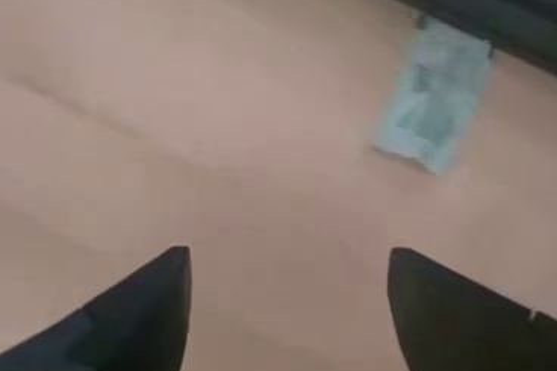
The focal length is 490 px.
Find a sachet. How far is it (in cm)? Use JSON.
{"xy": [435, 112], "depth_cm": 19.9}
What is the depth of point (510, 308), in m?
0.075
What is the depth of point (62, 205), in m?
0.189
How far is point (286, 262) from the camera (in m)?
0.192
